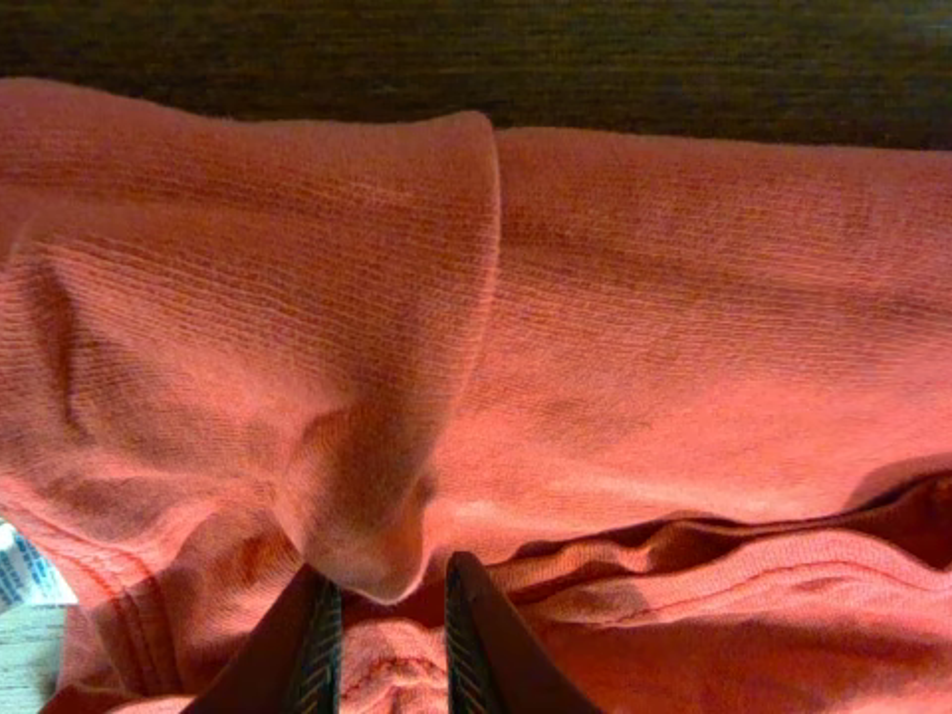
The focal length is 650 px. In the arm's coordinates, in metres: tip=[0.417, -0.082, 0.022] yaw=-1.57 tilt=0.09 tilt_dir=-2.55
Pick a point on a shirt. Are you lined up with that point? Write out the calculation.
Shirt: pixel (356, 536)
Where the gripper would land: (391, 585)
Gap right in the image ≈ -0.005 m
Gap up in the image ≈ 0.015 m
Image right, in the arm's axes = (cos(yaw), sin(yaw)) = (cos(-1.57), sin(-1.57)) = (0.001, -1.000)
Image up, in the arm's axes = (-sin(yaw), cos(yaw)) = (1.000, 0.001)
Move = gap right · image right + gap up · image up = -0.005 · (0.001, -1.000) + 0.015 · (1.000, 0.001) = (0.015, 0.005) m
Target = tip + move = (0.417, -0.082) + (0.015, 0.005) = (0.432, -0.077) m
Length of the move = √(0.015² + 0.005²) = 0.016 m
Lined up (within 0.02 m)? 0.016 < 0.02, so yes
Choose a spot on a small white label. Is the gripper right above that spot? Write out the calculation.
Small white label: pixel (14, 572)
Where the gripper would land: (391, 585)
Gap right in the image ≈ -0.066 m
Gap up in the image ≈ -0.013 m, ignoring height (the point only appears above the landing spot because of the viewpoint)
Image right, in the arm's axes = (cos(yaw), sin(yaw)) = (cos(-1.57), sin(-1.57)) = (0.001, -1.000)
Image up, in the arm's axes = (-sin(yaw), cos(yaw)) = (1.000, 0.001)
Move = gap right · image right + gap up · image up = -0.066 · (0.001, -1.000) + (-0.013) · (1.000, 0.001) = (-0.013, 0.066) m
Target = tip + move = (0.417, -0.082) + (-0.013, 0.066) = (0.404, -0.016) m
Length of the move = √((-0.013)² + 0.066²) = 0.067 m
Lined up (within 0.02 m)? 0.067 ≥ 0.02, so no
